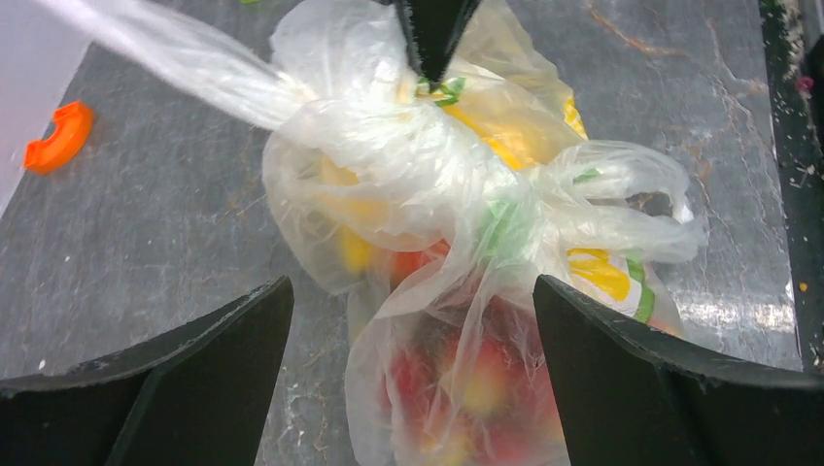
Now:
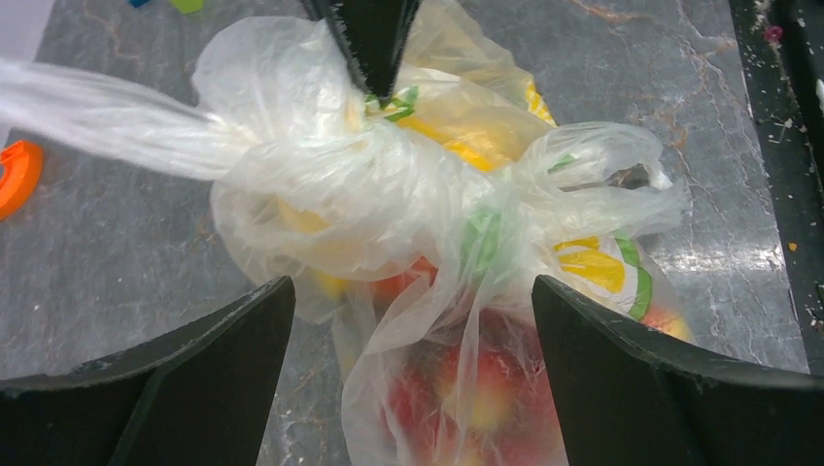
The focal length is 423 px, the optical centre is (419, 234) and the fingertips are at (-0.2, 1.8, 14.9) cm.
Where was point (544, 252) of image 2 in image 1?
[555, 253]
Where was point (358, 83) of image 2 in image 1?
[413, 66]
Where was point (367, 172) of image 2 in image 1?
[407, 143]
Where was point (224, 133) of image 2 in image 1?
[289, 91]
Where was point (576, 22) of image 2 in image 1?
[615, 52]
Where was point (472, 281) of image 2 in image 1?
[480, 264]
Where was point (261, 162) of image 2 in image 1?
[316, 116]
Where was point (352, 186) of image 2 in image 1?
[390, 153]
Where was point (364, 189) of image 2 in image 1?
[401, 158]
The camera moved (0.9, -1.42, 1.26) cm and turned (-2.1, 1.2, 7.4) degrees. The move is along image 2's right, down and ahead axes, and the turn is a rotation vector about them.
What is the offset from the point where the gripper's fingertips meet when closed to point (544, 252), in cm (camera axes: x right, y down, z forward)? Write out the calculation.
In image 1: (555, 253)
Lens distortion: small
Without the rotation = (555, 253) rotated by (2.1, -1.2, -7.4) degrees = (546, 220)
Shift in y = 220 - 252 = -32 px
Pixels from centre = 220 - 234 = -14 px
Depth = (focal length * move down - pixels from centre * move ahead) / shift = (423 * (-1.42) - (-14) * 1.26) / (-32) = (-600.66 - (-17.64)) / (-32) = -583.02 / (-32) = 18.2 cm
Right of the camera = (x - centre x) * depth / focal length = (544 - 419) * 18.2 / 423 = 5.4 cm
Down from the camera = (y - centre y) * depth / focal length = (252 - 234) * 18.2 / 423 = 0.8 cm
Offset = (right, down, depth) - fingertips = (5.4, 0.8, 18.2) - (-0.2, 1.8, 14.9) = (5.6, -1.0, 3.3) cm
Would the fingertips close on that exact spot? no
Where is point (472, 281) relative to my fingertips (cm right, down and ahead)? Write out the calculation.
In image 1: (480, 264)
Lens distortion: small
Without the rotation = (480, 264) rotated by (2.1, -1.2, -7.4) degrees = (473, 241)
Shift in y = 241 - 281 = -40 px
Pixels from centre = 241 - 234 = 7 px
Depth = (focal length * move down - pixels from centre * move ahead) / shift = (423 * (-1.42) - 7 * 1.26) / (-40) = (-600.66 - 8.82) / (-40) = -609.48 / (-40) = 15.2 cm
Right of the camera = (x - centre x) * depth / focal length = (472 - 419) * 15.2 / 423 = 1.9 cm
Down from the camera = (y - centre y) * depth / focal length = (281 - 234) * 15.2 / 423 = 1.7 cm
Offset = (right, down, depth) - fingertips = (1.9, 1.7, 15.2) - (-0.2, 1.8, 14.9) = (2.1, -0.1, 0.3) cm
Would the fingertips close on that exact spot? maybe
